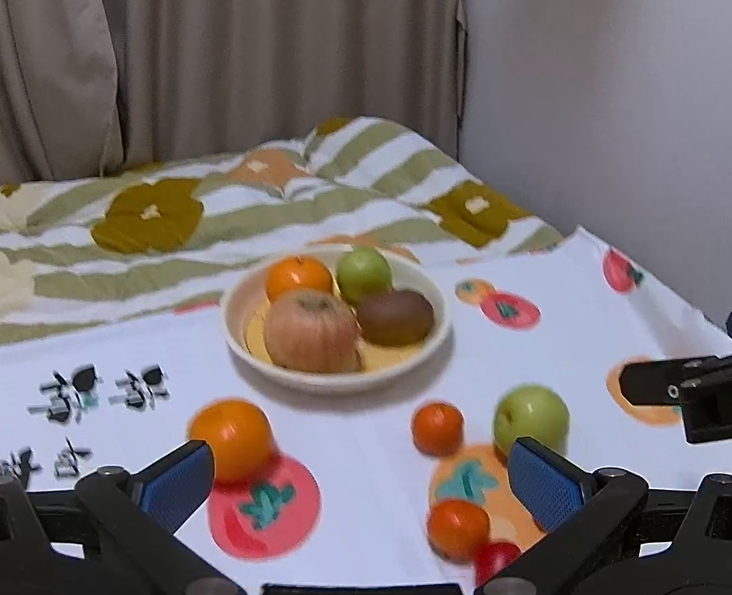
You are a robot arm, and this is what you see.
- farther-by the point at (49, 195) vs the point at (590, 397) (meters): 0.694
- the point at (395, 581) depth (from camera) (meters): 0.262
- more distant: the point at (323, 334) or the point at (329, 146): point at (329, 146)
